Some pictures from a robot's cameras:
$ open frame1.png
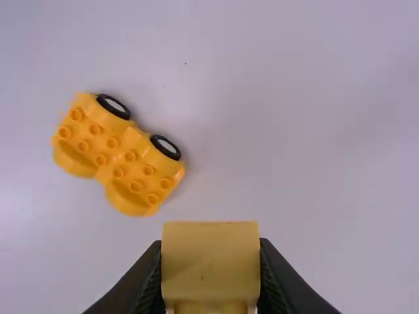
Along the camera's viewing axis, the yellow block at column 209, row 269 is 8 centimeters out.
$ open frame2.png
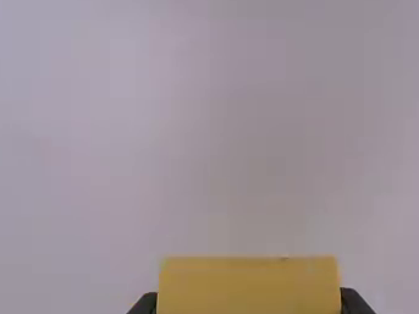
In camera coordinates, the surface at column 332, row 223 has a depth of 19 centimeters.
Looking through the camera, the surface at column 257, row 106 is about 18 centimeters away.
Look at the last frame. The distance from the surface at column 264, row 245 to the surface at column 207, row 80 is 7 centimeters.
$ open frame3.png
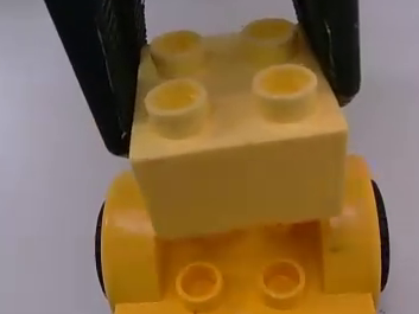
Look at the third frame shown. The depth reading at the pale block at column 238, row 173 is 8 centimeters.
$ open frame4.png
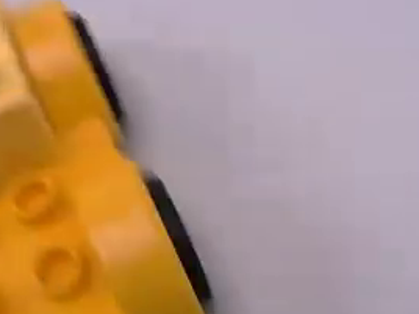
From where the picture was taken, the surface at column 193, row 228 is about 13 centimeters away.
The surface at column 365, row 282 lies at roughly 12 centimeters from the camera.
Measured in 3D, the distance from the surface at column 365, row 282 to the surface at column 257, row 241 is 2 centimeters.
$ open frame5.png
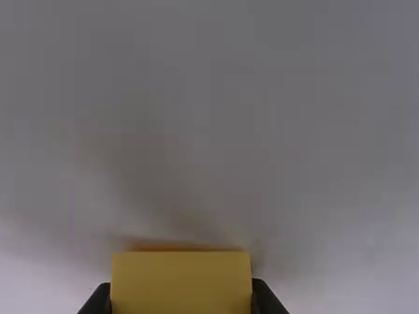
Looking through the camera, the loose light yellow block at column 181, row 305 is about 8 centimeters away.
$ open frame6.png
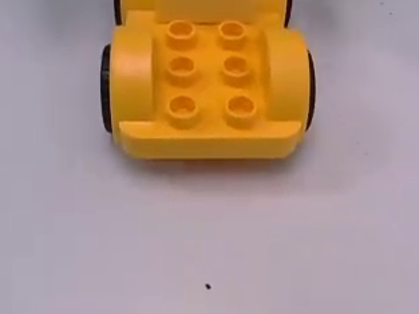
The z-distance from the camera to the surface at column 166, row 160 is 16 centimeters.
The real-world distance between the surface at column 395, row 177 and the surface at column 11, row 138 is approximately 12 centimeters.
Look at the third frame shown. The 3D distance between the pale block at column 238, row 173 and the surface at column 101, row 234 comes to 4 centimeters.
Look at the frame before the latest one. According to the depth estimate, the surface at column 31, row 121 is 6 centimeters from the camera.
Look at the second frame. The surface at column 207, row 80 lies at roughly 18 centimeters from the camera.
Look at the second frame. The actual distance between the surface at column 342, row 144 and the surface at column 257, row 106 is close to 4 centimeters.
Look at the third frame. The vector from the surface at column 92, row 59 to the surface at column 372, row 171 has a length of 10 centimeters.
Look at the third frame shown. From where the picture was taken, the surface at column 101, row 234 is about 10 centimeters away.
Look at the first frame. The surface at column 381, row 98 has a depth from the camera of 19 centimeters.
